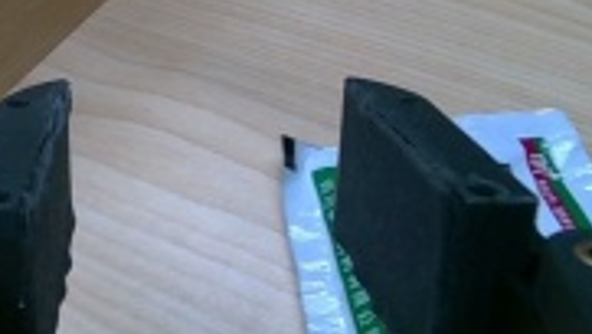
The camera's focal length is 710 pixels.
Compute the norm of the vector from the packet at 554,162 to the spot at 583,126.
2.2 centimeters.
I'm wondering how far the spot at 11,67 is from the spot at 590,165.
17.2 centimeters.
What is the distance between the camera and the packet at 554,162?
20.9 centimeters.
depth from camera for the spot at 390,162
8.6 centimeters.
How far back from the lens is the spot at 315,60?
23.7 centimeters.
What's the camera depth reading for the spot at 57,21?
23.2 centimeters.
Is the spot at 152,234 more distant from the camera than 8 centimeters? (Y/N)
Y.
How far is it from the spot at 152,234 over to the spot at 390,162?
11.9 centimeters.
